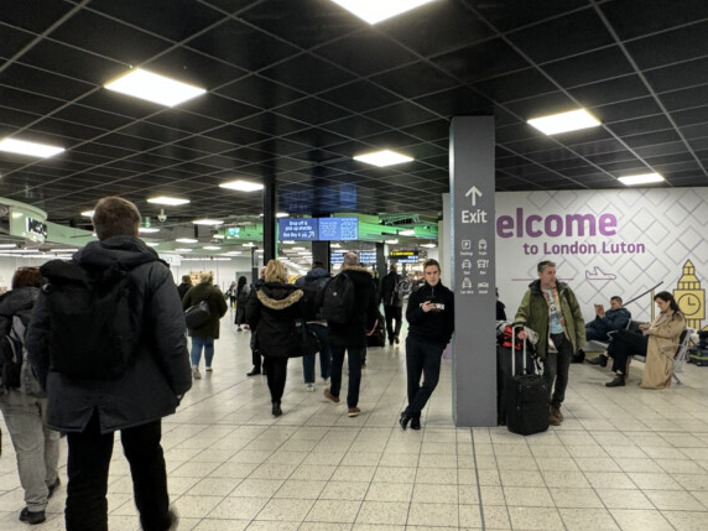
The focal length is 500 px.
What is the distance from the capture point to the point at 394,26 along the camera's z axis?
12.9 feet

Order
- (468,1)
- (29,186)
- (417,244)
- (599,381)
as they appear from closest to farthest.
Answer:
1. (468,1)
2. (599,381)
3. (29,186)
4. (417,244)

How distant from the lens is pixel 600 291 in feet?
33.8

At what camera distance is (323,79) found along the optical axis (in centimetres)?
500

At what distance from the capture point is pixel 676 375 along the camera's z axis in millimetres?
7030

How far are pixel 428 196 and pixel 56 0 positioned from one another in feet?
28.9

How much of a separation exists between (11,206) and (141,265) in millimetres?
11820

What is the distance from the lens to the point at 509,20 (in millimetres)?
3771

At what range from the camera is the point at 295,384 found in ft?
24.6

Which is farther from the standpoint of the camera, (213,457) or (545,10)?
(213,457)

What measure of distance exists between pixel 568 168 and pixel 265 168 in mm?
5325

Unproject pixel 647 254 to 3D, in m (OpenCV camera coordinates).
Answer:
(6.32, -0.24, 10.13)

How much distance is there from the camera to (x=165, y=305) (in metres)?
2.29

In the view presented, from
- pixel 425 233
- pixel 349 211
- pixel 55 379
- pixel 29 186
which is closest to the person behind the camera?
pixel 55 379

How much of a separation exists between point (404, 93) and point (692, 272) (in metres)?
8.32

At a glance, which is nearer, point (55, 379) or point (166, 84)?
point (55, 379)

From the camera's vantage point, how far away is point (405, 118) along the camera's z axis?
19.9 feet

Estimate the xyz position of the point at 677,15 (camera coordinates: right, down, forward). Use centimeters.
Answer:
(242, -185, 356)

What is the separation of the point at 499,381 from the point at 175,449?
316cm

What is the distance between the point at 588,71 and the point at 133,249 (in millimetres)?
4285

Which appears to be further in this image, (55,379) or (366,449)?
(366,449)

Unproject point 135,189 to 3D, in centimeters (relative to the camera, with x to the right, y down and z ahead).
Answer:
(-443, -154, 1115)

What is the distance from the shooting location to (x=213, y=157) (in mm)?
8257
